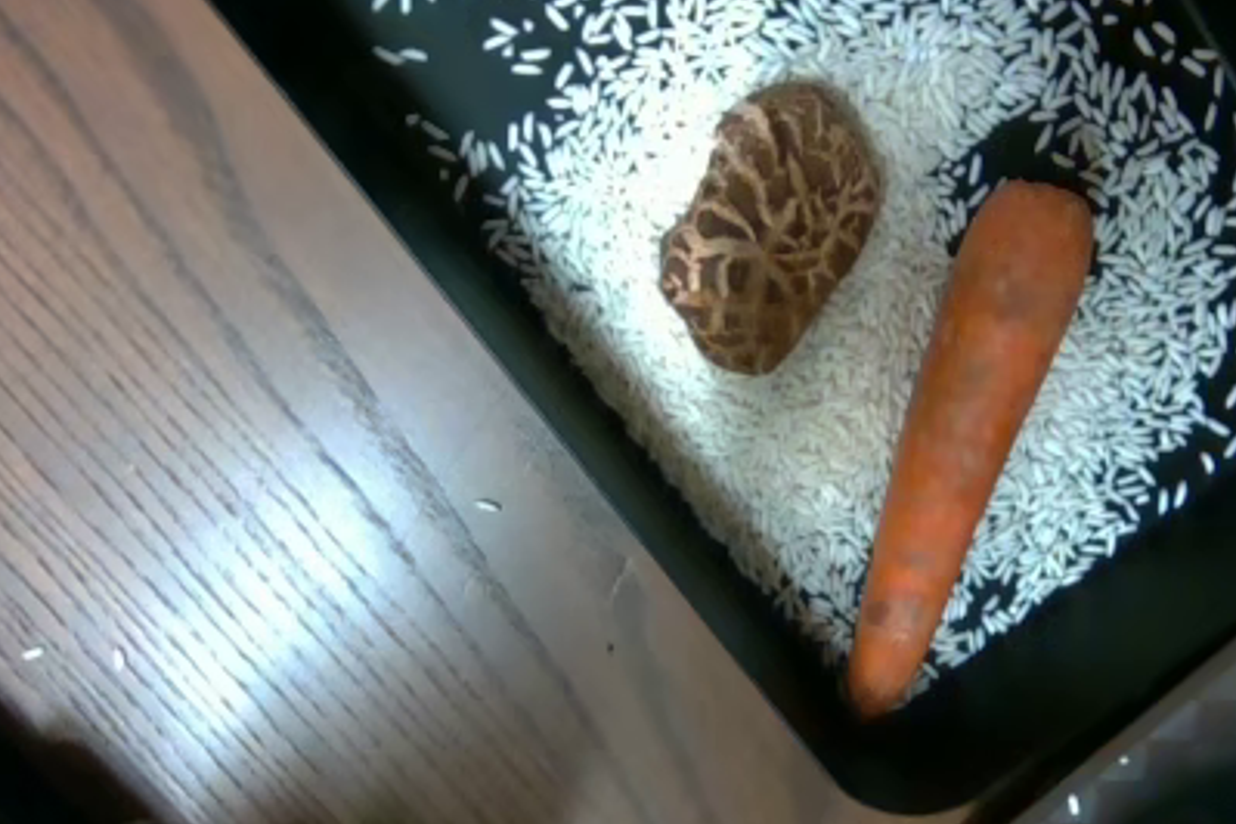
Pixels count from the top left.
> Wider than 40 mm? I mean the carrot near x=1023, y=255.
No
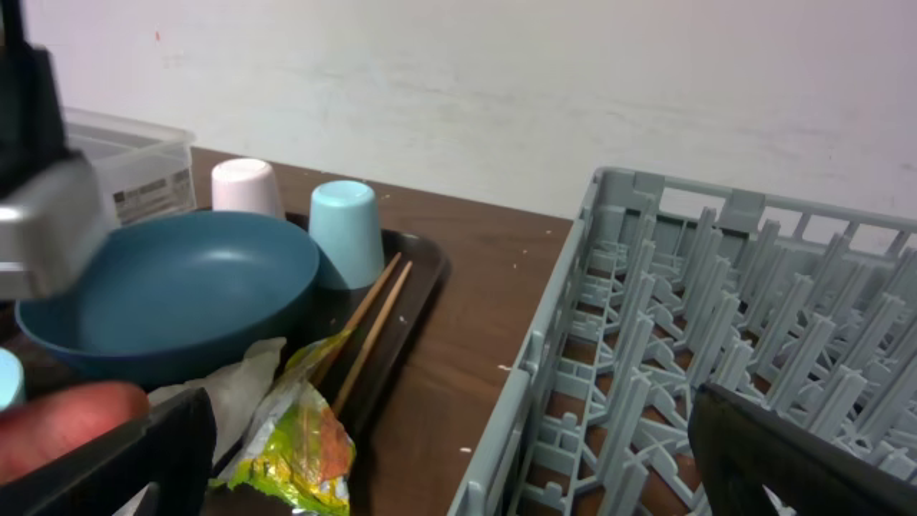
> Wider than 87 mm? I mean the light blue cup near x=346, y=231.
No
